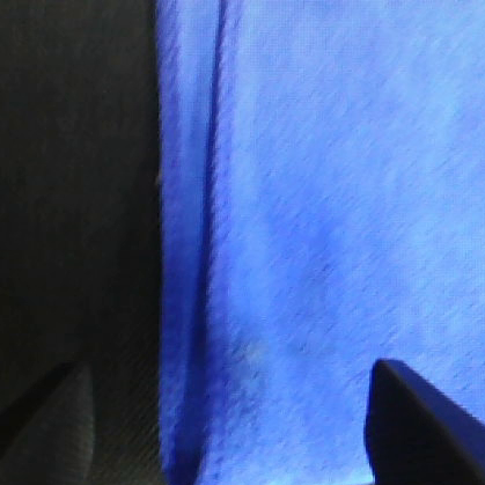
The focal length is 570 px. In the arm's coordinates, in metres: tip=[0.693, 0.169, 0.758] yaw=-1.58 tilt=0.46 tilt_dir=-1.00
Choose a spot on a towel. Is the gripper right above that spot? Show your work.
Towel: pixel (382, 167)
Where the gripper would land: (195, 372)
Gap right in the image: about 0.058 m
Gap up in the image: about 0.052 m
Image right, in the arm's axes = (cos(yaw), sin(yaw)) = (cos(-1.58), sin(-1.58)) = (-0.009, -1.000)
Image up, in the arm's axes = (-sin(yaw), cos(yaw)) = (1.000, -0.009)
Move = gap right * image right + gap up * image up = 0.058 * (-0.009, -1.000) + 0.052 * (1.000, -0.009) = (0.051, -0.058) m
Target = tip + move = (0.693, 0.169) + (0.051, -0.058) = (0.744, 0.111) m
Length of the move = sqrt(0.051^2 + (-0.058)^2) = 0.077 m
Lined up (within 0.02 m)? 0.077 >= 0.02, so no
